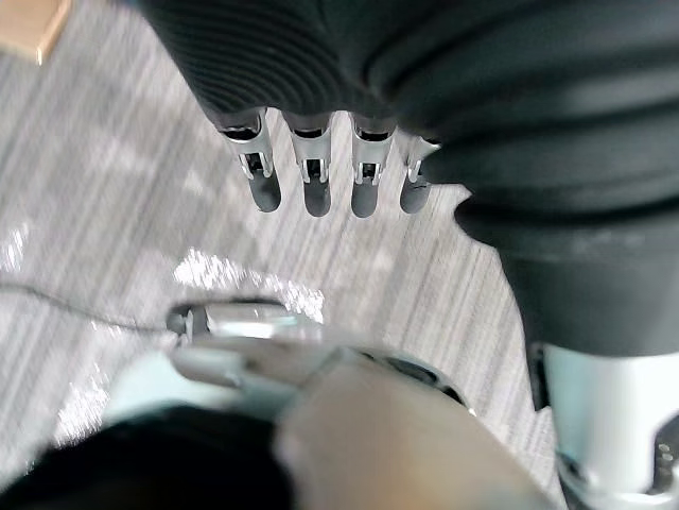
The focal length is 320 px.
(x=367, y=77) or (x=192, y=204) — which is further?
(x=192, y=204)

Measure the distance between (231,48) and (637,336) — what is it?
0.304 ft

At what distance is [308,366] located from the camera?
163mm

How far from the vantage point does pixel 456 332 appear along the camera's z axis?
69.3 cm

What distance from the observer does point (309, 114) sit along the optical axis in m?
0.09

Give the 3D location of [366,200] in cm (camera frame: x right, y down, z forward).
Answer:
(1.2, -4.0, 19.4)

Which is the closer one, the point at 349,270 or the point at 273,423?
the point at 273,423

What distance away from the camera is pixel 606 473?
62 mm

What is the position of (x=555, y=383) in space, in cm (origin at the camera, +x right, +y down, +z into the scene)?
(4.2, 2.4, 6.3)

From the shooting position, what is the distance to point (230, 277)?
56.9 centimetres

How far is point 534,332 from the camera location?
6.4cm

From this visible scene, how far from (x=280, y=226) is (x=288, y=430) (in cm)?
49.6

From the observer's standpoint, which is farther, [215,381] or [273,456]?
[215,381]

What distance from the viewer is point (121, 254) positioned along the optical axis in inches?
20.78

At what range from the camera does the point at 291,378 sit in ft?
0.49

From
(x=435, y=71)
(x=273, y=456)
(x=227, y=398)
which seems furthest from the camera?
(x=227, y=398)

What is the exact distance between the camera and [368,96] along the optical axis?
76 mm

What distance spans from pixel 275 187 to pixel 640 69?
0.15 metres

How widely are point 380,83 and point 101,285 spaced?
623 millimetres

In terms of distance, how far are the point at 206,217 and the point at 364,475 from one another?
1.779 ft

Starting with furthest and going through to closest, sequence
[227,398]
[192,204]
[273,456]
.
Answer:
[192,204] > [227,398] > [273,456]

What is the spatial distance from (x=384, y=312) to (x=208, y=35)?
0.61m

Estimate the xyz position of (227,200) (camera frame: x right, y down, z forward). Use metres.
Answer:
(-0.211, -0.114, 0.559)
